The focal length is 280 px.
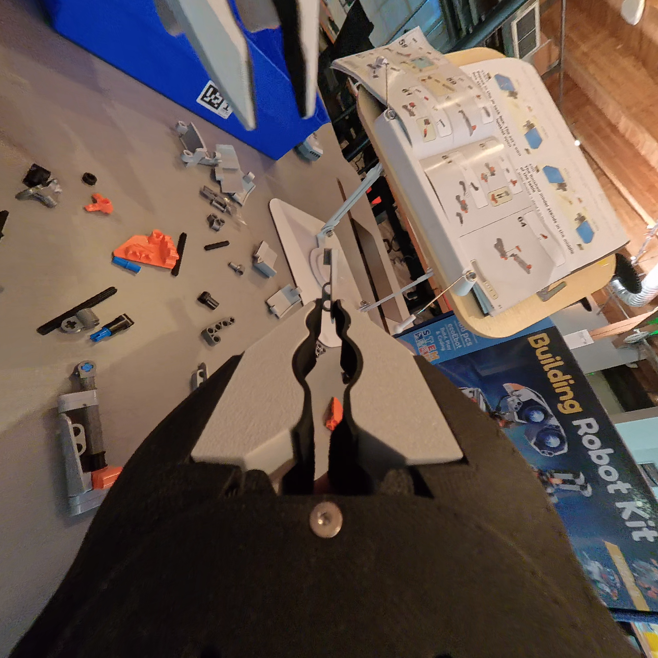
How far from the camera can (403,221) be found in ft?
6.482

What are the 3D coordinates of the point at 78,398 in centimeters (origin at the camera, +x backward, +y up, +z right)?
(-13.8, -3.4, -12.5)

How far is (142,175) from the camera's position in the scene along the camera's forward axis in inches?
9.32

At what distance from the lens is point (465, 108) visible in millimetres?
306

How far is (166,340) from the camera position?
197 millimetres

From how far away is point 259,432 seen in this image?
6.9cm

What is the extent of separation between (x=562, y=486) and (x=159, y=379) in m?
0.380

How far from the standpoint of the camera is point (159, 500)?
2.19 inches

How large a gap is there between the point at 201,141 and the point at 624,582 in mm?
563

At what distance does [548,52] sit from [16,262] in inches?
299.00

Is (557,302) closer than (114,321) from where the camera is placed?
No

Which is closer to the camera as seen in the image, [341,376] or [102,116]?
[102,116]

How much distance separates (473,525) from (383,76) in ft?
1.368

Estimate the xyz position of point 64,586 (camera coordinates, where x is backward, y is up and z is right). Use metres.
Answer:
(-0.045, -0.042, -0.043)

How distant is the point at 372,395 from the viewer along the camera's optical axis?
7.9 cm

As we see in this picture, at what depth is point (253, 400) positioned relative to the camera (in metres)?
0.077

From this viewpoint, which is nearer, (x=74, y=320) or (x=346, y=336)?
(x=346, y=336)
